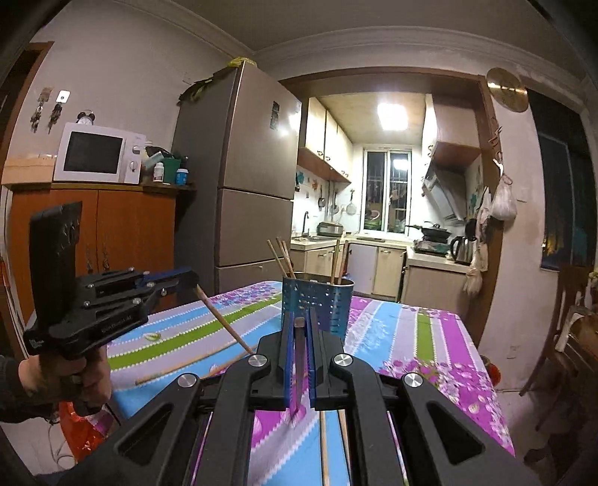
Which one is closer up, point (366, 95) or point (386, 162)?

Point (366, 95).

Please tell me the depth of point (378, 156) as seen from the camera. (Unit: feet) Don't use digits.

Eleven feet.

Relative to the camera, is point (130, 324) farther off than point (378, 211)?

No.

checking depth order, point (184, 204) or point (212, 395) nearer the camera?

Point (212, 395).

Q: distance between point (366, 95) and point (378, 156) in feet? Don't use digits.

Five feet.

